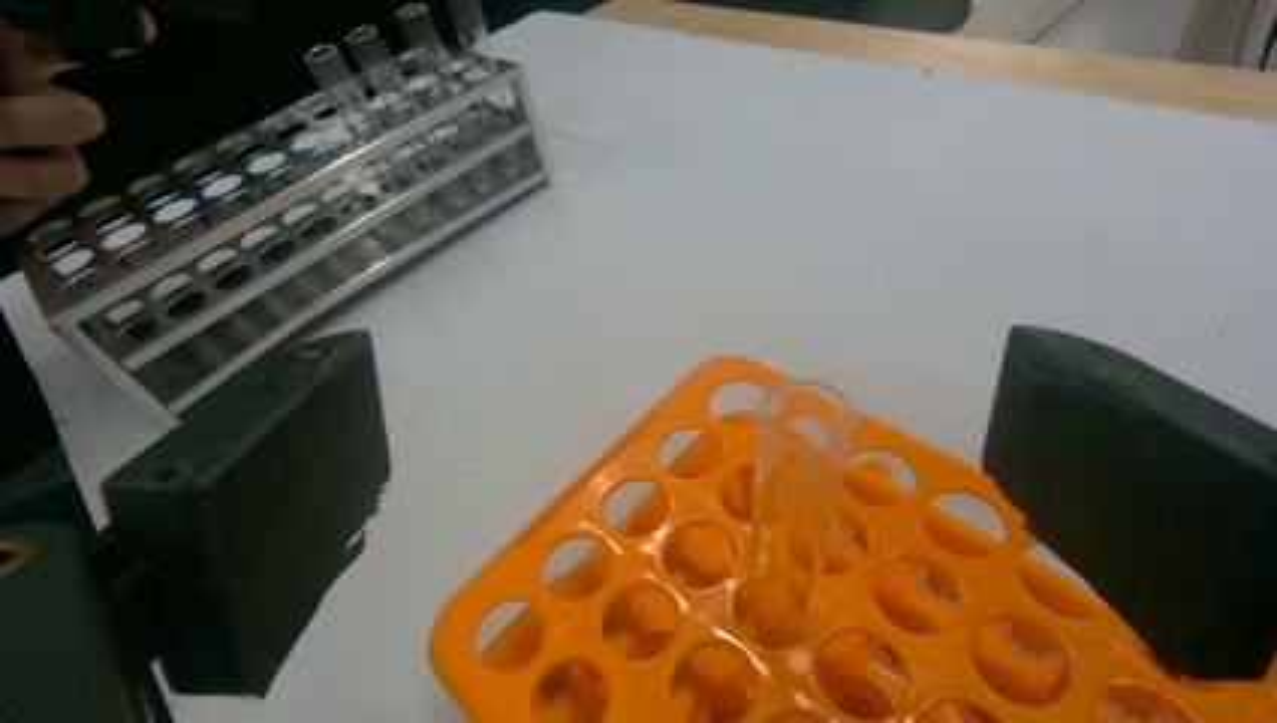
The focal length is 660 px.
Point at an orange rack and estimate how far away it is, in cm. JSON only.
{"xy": [588, 634], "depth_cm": 15.3}
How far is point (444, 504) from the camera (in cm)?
24.7
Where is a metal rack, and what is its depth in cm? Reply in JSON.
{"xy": [218, 290], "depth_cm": 30.4}
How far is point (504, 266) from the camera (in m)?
0.349
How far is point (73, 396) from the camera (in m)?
0.339
